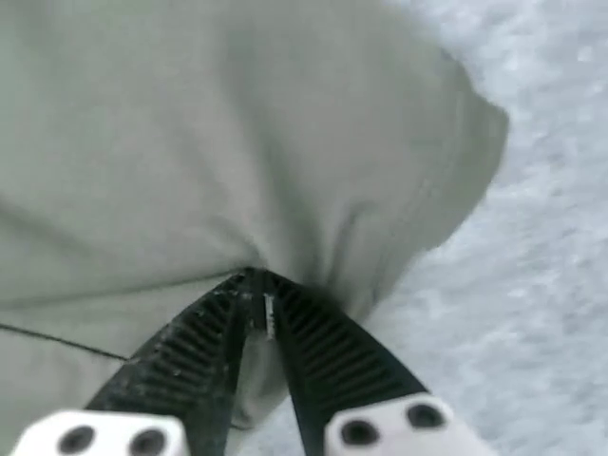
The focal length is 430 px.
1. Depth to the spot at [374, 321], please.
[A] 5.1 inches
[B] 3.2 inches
[A] 5.1 inches
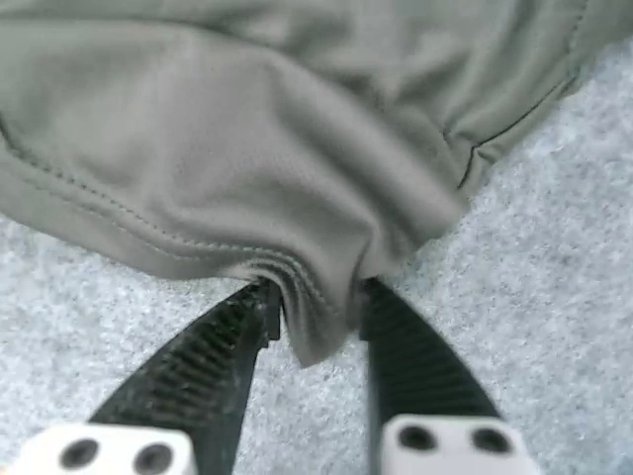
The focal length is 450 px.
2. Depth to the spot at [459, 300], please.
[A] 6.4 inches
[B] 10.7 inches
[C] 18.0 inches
[A] 6.4 inches
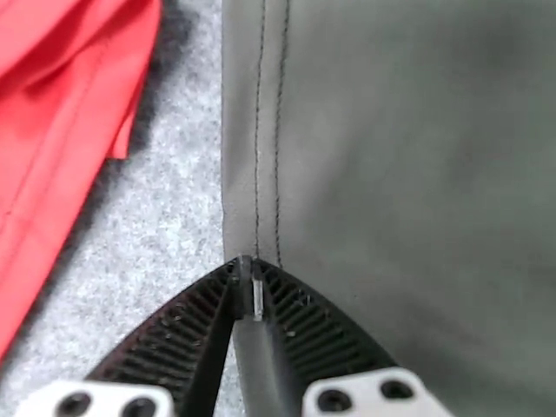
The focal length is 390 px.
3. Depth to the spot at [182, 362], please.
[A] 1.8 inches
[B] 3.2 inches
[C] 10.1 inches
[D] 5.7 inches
[B] 3.2 inches
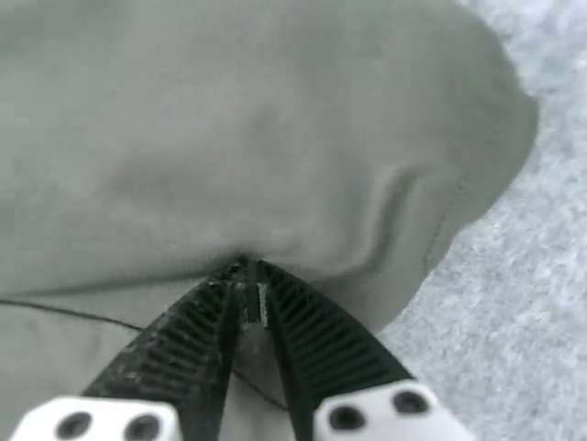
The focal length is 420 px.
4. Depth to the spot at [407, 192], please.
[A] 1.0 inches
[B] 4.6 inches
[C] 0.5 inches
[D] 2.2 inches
[B] 4.6 inches
